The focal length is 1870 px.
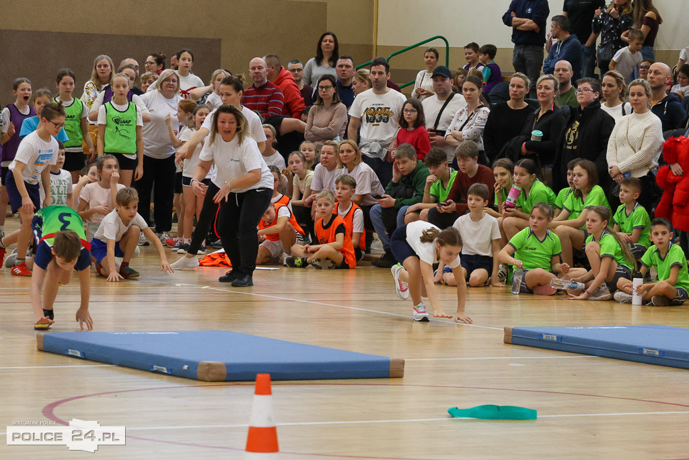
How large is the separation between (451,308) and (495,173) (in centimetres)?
516

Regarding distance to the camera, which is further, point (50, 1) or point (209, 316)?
point (50, 1)

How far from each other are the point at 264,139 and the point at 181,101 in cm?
753

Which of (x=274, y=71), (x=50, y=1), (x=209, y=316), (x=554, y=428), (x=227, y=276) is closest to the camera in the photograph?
(x=554, y=428)

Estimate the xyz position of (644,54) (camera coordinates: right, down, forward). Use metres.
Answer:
(4.23, -2.47, 26.34)

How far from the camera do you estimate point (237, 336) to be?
1115 cm

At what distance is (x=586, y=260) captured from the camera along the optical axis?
20250mm

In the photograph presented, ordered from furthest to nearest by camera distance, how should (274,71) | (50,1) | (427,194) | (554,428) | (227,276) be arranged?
(50,1) → (274,71) → (427,194) → (227,276) → (554,428)

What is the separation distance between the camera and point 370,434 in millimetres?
7410

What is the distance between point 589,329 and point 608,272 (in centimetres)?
564

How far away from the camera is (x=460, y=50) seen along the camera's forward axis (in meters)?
35.0

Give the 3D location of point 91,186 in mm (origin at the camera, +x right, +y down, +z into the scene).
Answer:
(-2714, -470, 20047)

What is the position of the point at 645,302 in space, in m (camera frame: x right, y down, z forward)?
(2.88, 0.69, 17.84)

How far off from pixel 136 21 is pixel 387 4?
5.12 meters

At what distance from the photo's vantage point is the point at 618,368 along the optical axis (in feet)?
36.1

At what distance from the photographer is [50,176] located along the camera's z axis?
1905cm

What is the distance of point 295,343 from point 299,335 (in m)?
1.68

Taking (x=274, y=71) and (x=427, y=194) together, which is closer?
(x=427, y=194)

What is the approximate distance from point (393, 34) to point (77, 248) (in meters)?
25.6

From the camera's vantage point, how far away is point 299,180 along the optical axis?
2500 cm

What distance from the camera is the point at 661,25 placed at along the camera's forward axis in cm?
2977

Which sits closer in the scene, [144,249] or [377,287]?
[377,287]

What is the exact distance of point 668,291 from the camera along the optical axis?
1744 centimetres
